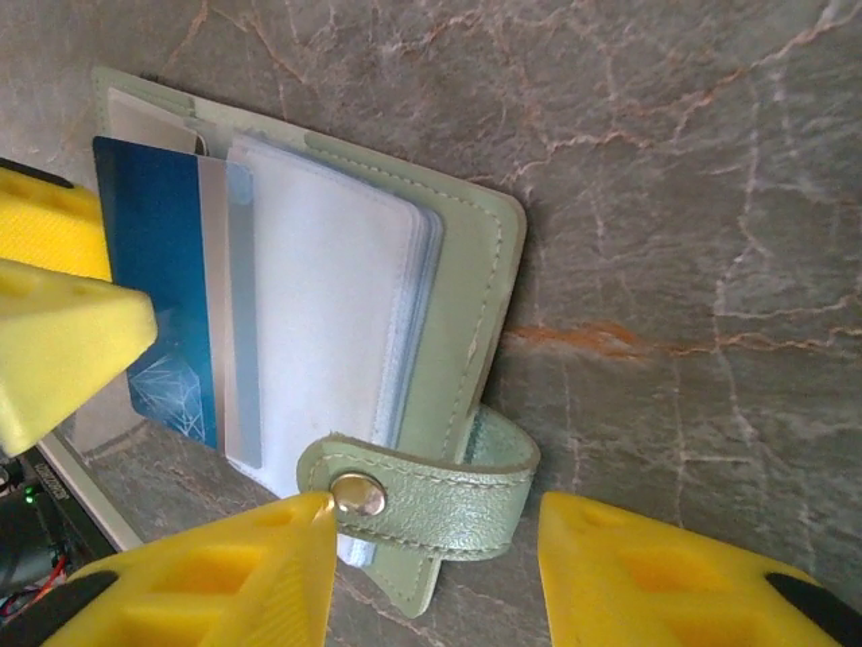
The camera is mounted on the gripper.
Which vertical adjustment, up or down in the camera picture, aims the jaws straight at the pockets at 323,283?
=> up
quick check: the pockets at 323,283 left or right of the tool tip
=> left
Tool tip moves 2.1 cm along its heading. Still short of the pockets at 323,283 afterwards? (Y/N)
=> Y
